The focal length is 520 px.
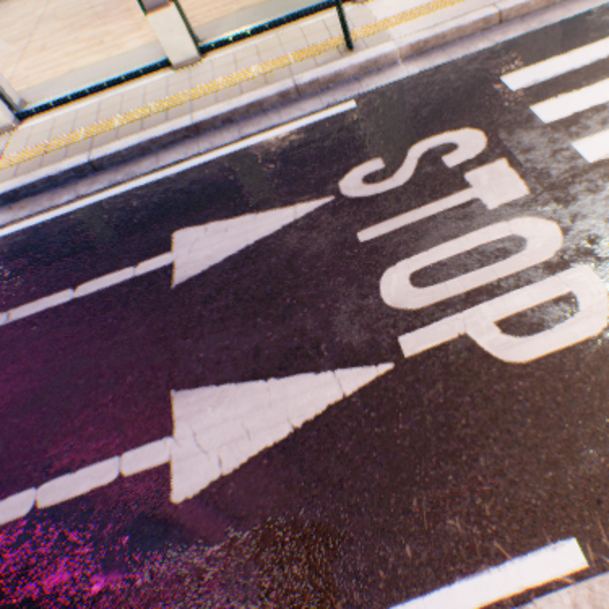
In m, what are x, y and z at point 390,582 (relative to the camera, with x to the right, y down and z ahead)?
(0.50, 1.55, 3.01)

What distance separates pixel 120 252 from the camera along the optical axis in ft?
18.9

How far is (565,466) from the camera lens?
300 cm

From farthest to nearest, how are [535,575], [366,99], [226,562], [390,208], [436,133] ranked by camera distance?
[366,99]
[436,133]
[390,208]
[226,562]
[535,575]

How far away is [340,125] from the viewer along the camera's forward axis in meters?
5.95

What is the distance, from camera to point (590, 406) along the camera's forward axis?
10.3 ft

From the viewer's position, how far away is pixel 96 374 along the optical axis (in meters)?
4.79

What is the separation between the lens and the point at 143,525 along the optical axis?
378 centimetres

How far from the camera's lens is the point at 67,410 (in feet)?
15.3

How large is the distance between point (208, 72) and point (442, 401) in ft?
19.8

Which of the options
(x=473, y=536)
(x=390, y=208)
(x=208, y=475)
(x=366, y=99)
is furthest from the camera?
(x=366, y=99)

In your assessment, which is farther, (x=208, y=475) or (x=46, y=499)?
(x=46, y=499)

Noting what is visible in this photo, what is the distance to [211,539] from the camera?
3547mm

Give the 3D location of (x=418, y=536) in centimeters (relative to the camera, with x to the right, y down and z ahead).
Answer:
(68, 135, 309)

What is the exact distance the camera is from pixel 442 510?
3.12m

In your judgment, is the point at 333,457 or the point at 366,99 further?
the point at 366,99

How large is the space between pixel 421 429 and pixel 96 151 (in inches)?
221

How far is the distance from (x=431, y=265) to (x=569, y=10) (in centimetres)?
439

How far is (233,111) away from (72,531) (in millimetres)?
4823

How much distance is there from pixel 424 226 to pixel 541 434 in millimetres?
2093

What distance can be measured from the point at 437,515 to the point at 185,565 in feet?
5.26

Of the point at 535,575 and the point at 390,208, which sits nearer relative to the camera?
the point at 535,575

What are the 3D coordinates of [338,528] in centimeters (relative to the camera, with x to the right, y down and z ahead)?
(23, 135, 329)
